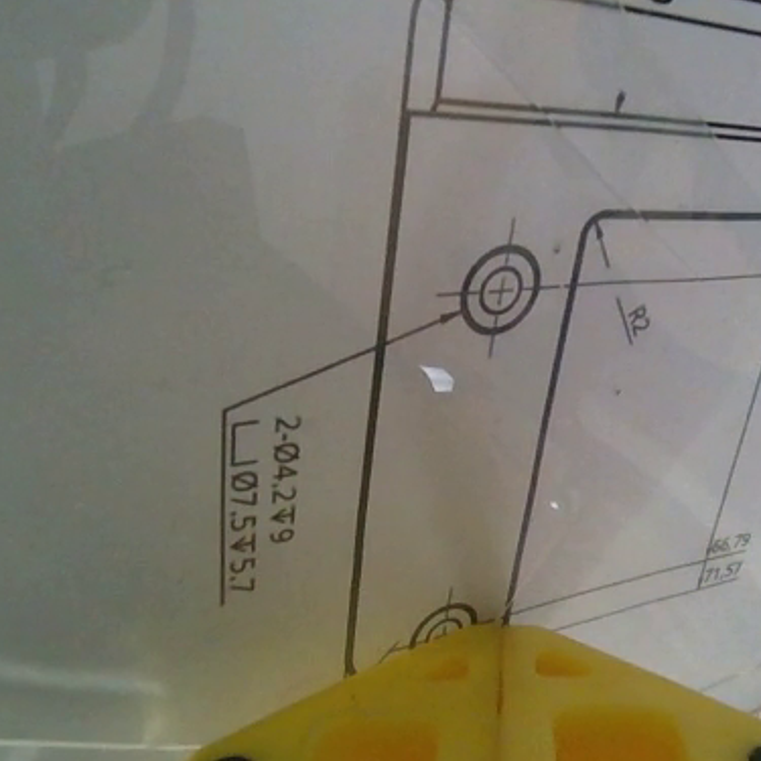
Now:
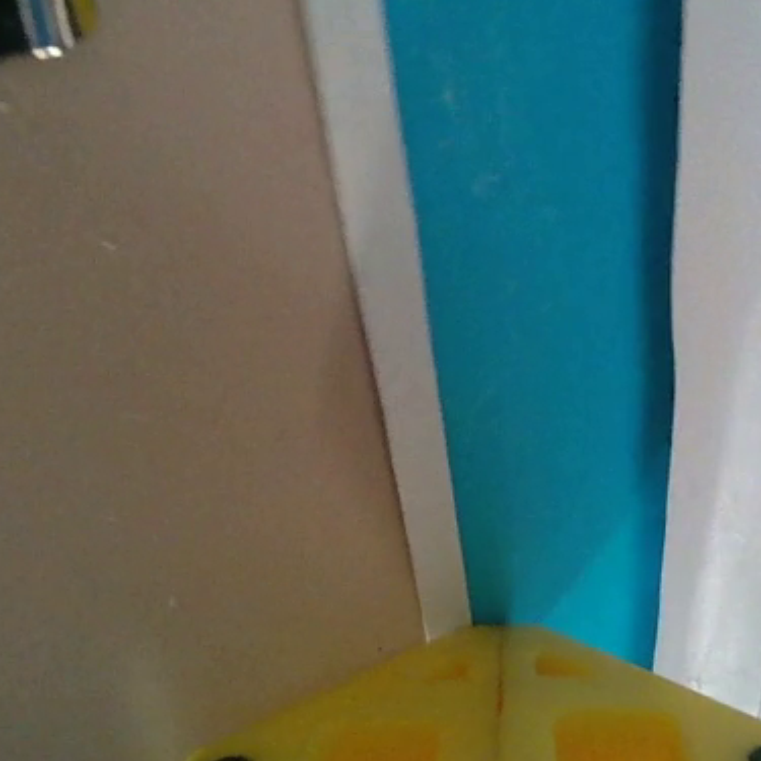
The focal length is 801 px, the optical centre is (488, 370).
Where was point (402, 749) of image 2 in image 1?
on the gripper
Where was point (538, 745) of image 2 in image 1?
on the gripper
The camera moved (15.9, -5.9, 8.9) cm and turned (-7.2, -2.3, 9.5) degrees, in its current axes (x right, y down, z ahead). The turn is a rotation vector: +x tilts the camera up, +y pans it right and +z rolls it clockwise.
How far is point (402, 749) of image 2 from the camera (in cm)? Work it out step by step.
In image 1: it moves with the camera, so can't triangulate
Depth by eye ≈ 6.7 cm
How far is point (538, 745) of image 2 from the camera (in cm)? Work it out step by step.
In image 1: it moves with the camera, so can't triangulate
Depth by eye ≈ 6.6 cm
